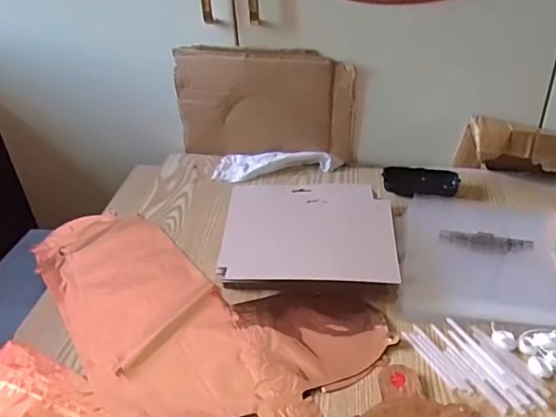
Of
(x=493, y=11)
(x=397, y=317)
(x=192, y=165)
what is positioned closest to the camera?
(x=397, y=317)

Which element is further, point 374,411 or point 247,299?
point 247,299

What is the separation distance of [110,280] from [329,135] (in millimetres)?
407

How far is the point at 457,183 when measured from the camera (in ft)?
2.46

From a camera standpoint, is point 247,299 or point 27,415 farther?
point 247,299

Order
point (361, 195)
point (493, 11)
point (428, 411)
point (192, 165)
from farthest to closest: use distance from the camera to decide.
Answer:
point (493, 11)
point (192, 165)
point (361, 195)
point (428, 411)

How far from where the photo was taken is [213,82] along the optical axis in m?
0.80

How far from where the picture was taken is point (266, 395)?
0.48 m

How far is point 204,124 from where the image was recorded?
0.85 metres

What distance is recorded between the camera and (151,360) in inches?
20.70

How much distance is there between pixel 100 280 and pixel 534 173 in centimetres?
63.4

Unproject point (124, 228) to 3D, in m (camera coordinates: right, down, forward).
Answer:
(-0.212, 0.027, 0.718)

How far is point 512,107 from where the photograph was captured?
1.07 m

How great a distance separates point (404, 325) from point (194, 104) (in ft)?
1.62

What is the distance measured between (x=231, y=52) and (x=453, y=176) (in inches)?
15.12

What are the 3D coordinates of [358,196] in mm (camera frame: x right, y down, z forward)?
(109, -16, 687)

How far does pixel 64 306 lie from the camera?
1.959 feet

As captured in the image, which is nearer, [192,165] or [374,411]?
[374,411]

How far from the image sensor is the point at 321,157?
83.0 cm

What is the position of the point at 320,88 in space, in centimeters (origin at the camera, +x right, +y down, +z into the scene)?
(6.5, -18.4, 77.9)

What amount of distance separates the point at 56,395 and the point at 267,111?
50.2 cm

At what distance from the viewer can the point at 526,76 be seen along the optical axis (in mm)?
937
